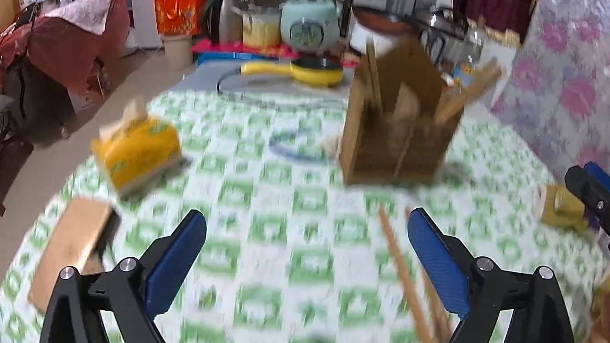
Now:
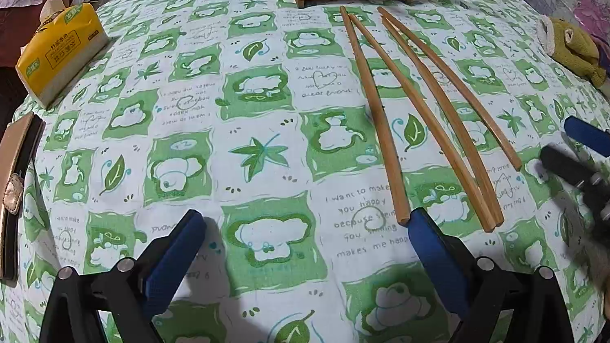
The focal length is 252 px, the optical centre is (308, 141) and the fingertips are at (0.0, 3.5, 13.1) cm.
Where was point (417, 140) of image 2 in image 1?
[403, 314]
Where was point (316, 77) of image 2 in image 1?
[351, 265]
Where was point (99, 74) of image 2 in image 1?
[179, 198]
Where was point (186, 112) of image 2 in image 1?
[264, 272]
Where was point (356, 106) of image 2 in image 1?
[372, 289]
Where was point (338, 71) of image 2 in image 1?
[366, 262]
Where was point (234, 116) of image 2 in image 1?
[297, 284]
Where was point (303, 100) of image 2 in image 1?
[341, 280]
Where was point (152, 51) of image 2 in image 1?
[230, 200]
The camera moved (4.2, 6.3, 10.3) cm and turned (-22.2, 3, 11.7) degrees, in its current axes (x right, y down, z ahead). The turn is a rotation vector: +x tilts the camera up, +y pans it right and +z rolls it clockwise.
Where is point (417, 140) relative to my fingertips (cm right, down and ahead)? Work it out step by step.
Match in image 1: (403, 314)
Lens distortion: too large to triangulate
Depth: about 13.8 cm
Right of the camera: about 6.5 cm
Down from the camera: about 0.0 cm
Offset = (right, down, depth) - fingertips = (6.5, 0.0, 13.8) - (0.0, 3.5, 13.1) = (6.5, -3.5, 0.7) cm
Between the fingers? no
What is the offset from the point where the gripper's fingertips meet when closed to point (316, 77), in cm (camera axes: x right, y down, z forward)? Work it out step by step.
Match in image 1: (351, 265)
Lens distortion: too large to triangulate
Depth: about 16.7 cm
Right of the camera = (x - centre x) * depth / focal length = (316 - 308) * 16.7 / 252 = 0.5 cm
Down from the camera = (y - centre y) * depth / focal length = (77 - 141) * 16.7 / 252 = -4.2 cm
Offset = (right, down, depth) - fingertips = (0.5, -4.2, 16.7) - (0.0, 3.5, 13.1) = (0.5, -7.7, 3.6) cm
Between the fingers? no
